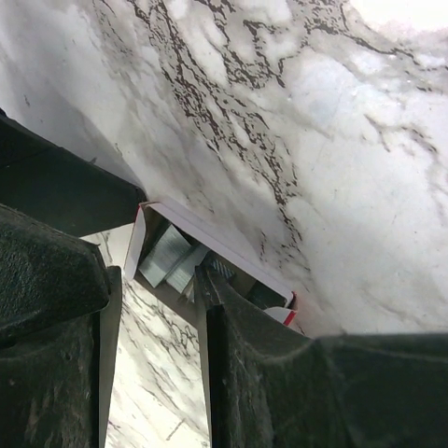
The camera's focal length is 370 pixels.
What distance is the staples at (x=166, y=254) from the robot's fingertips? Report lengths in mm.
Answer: 13 mm
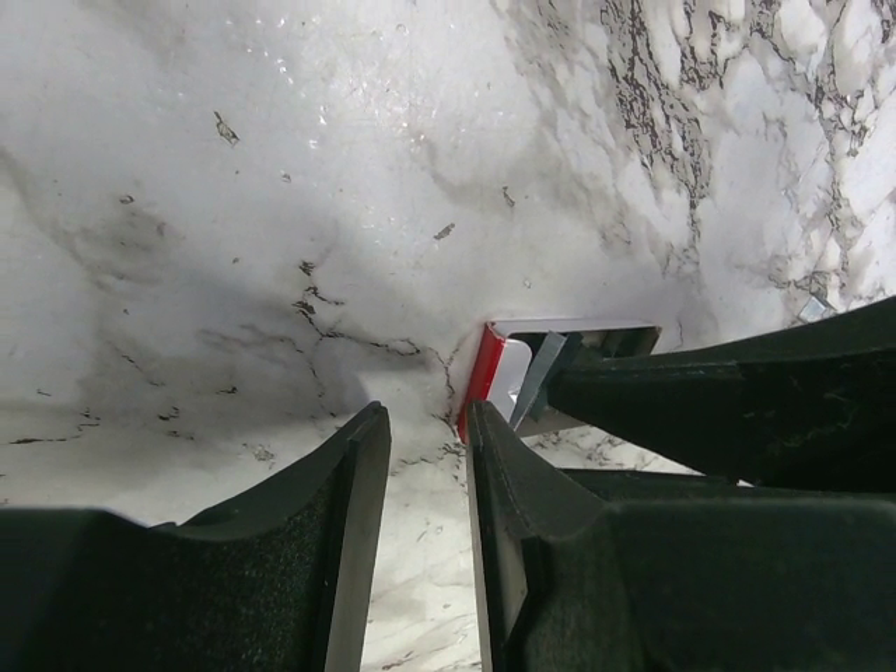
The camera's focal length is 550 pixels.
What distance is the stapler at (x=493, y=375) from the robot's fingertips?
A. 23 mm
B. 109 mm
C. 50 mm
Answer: A
